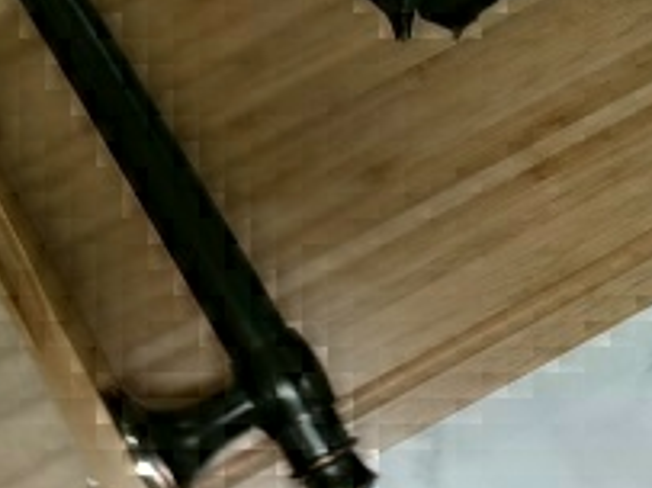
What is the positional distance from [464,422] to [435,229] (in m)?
0.077

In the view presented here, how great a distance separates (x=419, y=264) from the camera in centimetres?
39.1

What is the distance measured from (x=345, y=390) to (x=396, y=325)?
1.25 inches

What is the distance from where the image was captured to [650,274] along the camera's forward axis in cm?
39.7

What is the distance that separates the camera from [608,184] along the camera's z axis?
0.403 m

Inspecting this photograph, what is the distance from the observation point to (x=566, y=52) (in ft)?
1.346

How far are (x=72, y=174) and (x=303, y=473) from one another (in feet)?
0.506

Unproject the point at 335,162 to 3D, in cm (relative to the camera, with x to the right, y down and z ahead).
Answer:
(0.4, -3.3, 39.6)

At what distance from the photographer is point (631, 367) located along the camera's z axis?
0.409 meters

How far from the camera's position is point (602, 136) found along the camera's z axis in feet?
1.330

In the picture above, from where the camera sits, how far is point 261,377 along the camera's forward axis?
31.6 centimetres

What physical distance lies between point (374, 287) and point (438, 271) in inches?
1.02

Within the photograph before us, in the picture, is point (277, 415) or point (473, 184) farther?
point (473, 184)

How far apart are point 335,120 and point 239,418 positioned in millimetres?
139

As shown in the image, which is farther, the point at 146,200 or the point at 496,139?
the point at 496,139

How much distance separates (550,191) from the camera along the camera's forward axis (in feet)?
1.313

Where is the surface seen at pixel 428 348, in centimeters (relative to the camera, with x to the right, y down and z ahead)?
(3.9, 4.0, 38.6)

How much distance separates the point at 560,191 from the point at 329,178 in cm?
9.1

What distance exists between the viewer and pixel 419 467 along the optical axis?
0.398 meters

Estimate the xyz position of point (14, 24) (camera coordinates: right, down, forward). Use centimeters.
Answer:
(-12.8, -9.1, 39.6)
